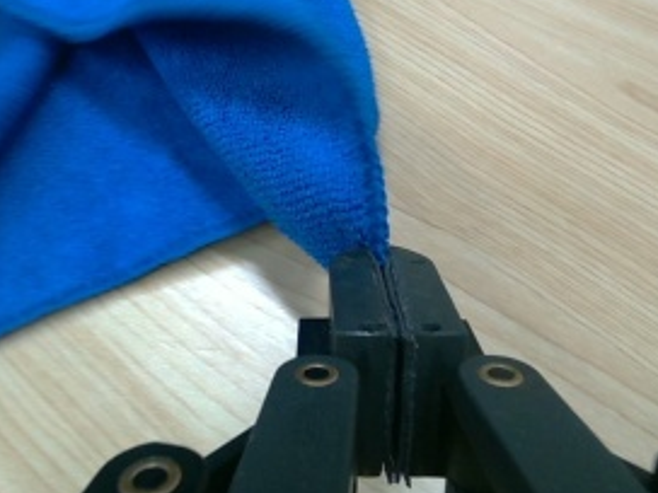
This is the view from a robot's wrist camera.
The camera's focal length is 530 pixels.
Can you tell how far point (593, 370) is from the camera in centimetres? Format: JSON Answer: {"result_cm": 13.3}
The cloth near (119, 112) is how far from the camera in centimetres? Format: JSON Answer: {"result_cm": 16.5}
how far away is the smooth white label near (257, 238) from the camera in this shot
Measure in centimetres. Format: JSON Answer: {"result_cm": null}
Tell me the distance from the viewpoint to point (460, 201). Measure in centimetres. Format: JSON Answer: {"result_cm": 16.0}
